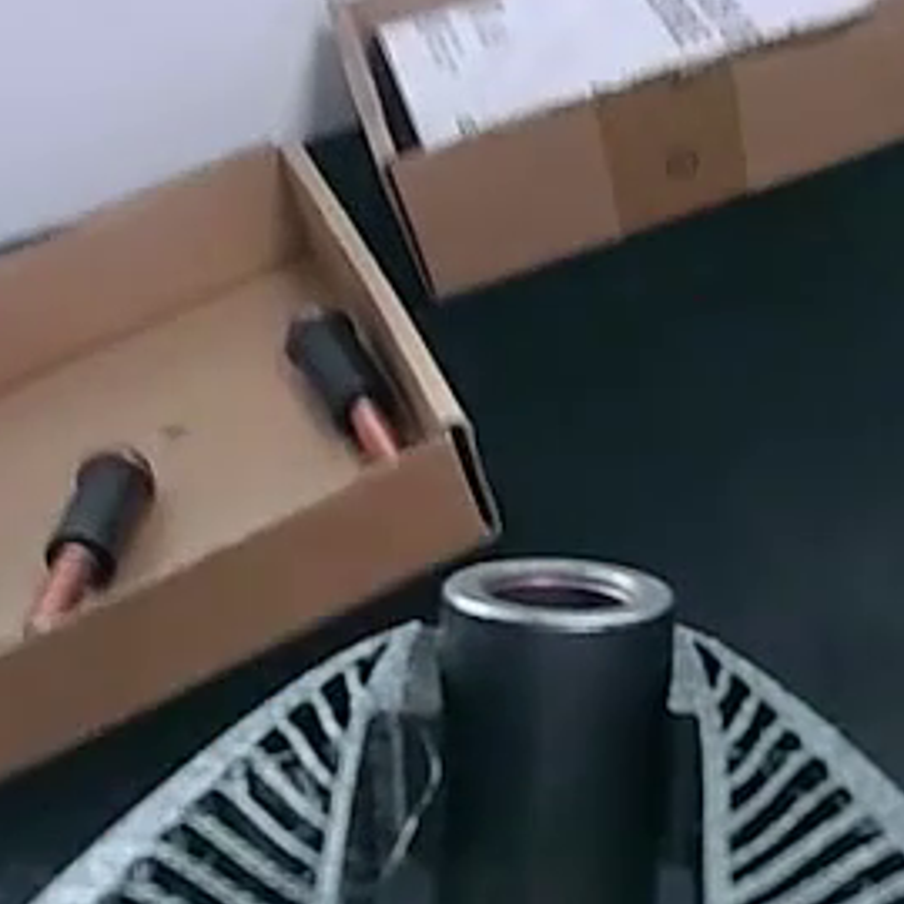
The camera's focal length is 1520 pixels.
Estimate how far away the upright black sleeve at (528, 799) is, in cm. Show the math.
Real size ≈ 1.9 cm
Edges: (445, 795), (669, 806)
Size in pixels = √((669 − 445)² + (806 − 795)²) = 224 px
Distance = focal length × real size / size in pixels = 1520 × 1.9 / 224 = 12.9 cm
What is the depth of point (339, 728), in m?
0.119
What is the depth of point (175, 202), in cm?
46.5
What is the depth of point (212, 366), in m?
0.459
